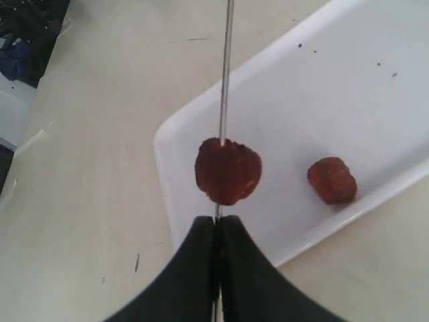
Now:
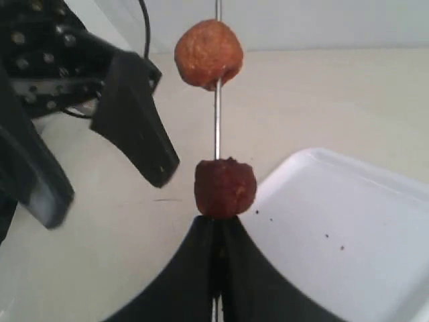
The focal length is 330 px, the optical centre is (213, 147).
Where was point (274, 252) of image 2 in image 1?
[313, 84]
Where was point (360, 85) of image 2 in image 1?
out of view
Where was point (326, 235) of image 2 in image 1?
[379, 66]
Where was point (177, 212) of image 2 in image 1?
[211, 50]
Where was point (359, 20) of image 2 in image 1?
out of view
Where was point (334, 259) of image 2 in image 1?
[383, 88]
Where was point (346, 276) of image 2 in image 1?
[393, 104]
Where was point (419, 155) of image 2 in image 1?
out of view
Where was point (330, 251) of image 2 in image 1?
[380, 81]
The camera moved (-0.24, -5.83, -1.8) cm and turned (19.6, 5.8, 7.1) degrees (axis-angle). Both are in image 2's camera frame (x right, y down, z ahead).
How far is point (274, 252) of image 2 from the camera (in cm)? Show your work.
Match in image 1: (313, 84)
Lens distortion: small
Without the rotation = (313, 84) rotated by (-19.6, -5.8, -7.1) degrees = (275, 189)
Parallax in y = 189 − 252 = -63 px
Pixels from centre = 189 − 147 = 42 px
Depth = (focal length × move down − pixels from centre × move ahead) / parallax = (330 × (-5.83) − 42 × (-1.8)) / (-63) = (-1923.9 − (-75.6)) / (-63) = -1848.3 / (-63) = 29.3 cm
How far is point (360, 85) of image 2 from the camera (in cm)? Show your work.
Match in image 1: out of view, so can't triangulate
Depth ≈ 41.4 cm
